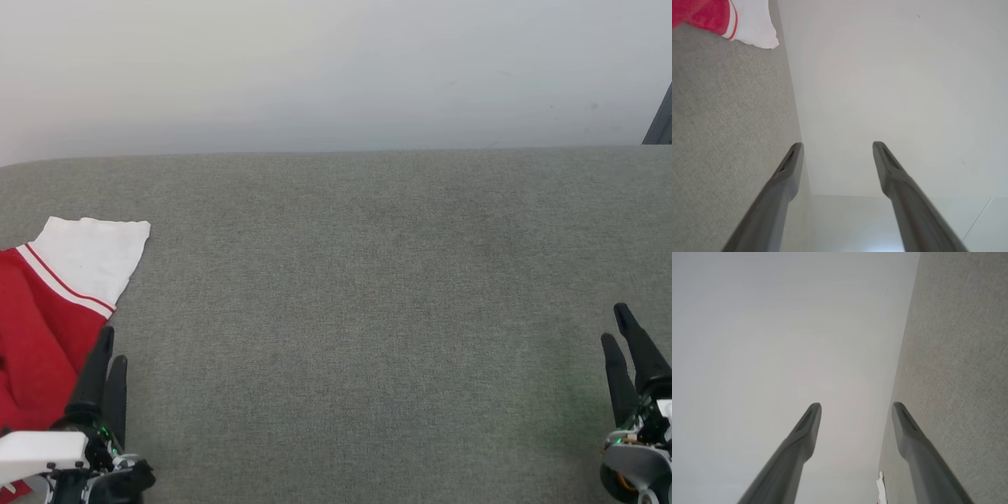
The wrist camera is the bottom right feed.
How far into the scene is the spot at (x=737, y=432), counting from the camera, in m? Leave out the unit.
0.672
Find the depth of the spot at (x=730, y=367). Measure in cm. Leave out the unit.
55.3
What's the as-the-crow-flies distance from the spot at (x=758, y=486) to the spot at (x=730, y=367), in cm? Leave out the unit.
58.5
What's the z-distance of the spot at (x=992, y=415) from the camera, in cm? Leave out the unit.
14.1
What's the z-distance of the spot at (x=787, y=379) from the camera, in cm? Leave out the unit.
57.8
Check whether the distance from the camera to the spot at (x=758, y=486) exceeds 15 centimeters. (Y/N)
N
